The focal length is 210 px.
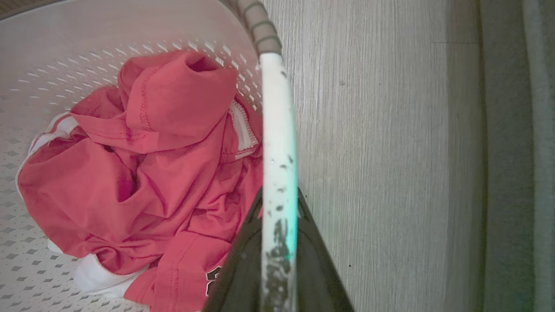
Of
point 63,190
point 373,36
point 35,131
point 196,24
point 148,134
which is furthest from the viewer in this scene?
point 373,36

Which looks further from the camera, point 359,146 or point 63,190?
point 359,146

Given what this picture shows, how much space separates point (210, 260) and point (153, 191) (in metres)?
0.07

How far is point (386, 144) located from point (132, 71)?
0.791ft

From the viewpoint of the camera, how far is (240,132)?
0.17 meters

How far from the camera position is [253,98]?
0.545ft

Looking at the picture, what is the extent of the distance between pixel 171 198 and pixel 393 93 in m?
0.24

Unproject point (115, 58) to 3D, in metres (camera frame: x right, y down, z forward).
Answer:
(-0.118, -0.071, 0.154)

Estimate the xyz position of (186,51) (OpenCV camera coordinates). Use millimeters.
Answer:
(-59, -67, 138)

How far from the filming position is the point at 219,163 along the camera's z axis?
17.3cm

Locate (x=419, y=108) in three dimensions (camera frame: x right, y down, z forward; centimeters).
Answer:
(15.6, -5.0, 23.1)

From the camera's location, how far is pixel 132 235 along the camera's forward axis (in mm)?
175

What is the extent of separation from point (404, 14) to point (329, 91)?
0.12m

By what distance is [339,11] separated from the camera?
0.827ft

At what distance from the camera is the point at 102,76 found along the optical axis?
17.0cm

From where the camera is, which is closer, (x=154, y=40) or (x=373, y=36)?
(x=154, y=40)

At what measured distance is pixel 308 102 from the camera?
24.7cm

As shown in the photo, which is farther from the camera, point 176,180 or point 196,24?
point 176,180

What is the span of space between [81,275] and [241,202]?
0.481 ft

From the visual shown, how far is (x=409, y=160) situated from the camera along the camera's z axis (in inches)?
8.96

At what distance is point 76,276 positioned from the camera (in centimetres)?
17.5

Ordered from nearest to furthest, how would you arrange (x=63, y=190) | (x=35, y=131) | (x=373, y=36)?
(x=63, y=190) < (x=35, y=131) < (x=373, y=36)

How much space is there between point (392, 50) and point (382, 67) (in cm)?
2.3
